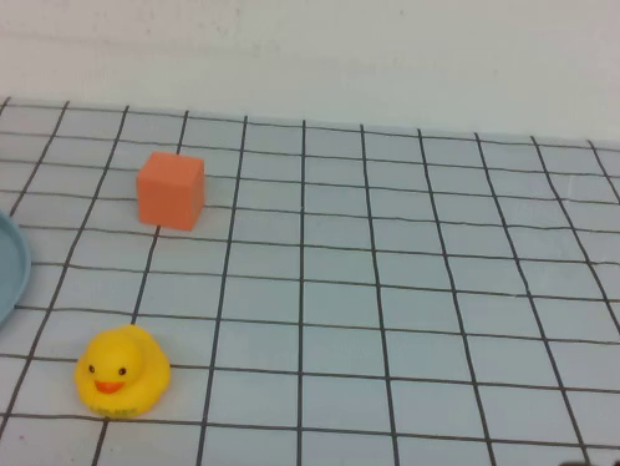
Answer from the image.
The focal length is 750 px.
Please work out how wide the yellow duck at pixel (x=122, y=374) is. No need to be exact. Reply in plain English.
The yellow duck at pixel (x=122, y=374) is approximately 0.05 meters in width.
